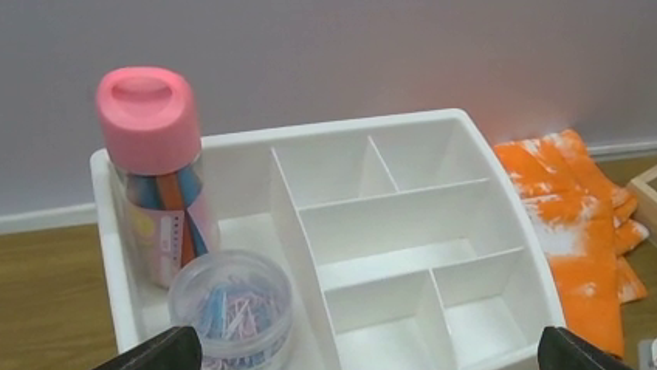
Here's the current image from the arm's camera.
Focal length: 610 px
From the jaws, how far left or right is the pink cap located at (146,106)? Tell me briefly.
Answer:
It comes to 10.0 cm to the left.
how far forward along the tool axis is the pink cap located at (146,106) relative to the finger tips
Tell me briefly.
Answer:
That'd be 13.9 cm.
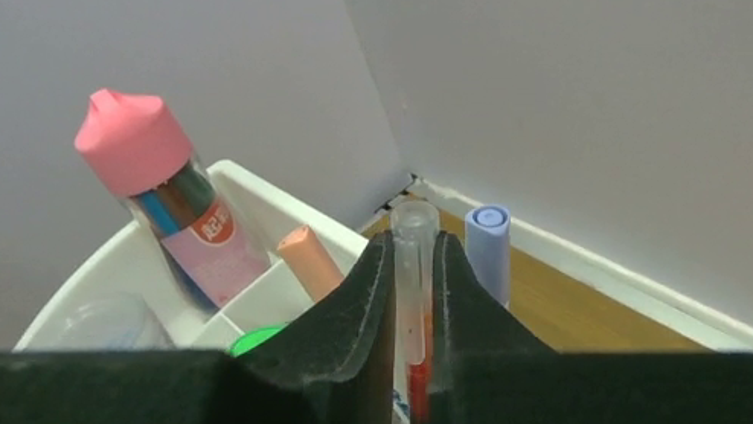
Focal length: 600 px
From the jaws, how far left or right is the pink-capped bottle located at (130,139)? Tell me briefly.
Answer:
It comes to 12.9 cm to the left.
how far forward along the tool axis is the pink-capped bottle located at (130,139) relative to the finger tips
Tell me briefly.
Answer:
That'd be 9.7 cm.
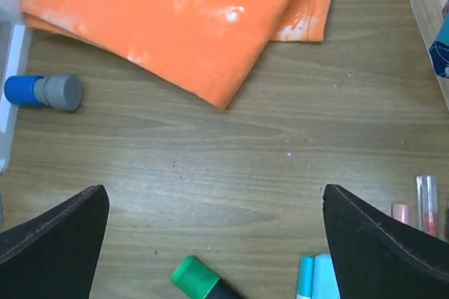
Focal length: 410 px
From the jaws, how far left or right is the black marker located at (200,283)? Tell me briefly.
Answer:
It comes to 1.7 cm to the left.
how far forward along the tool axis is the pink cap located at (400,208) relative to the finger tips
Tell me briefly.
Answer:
That'd be 8.6 cm.
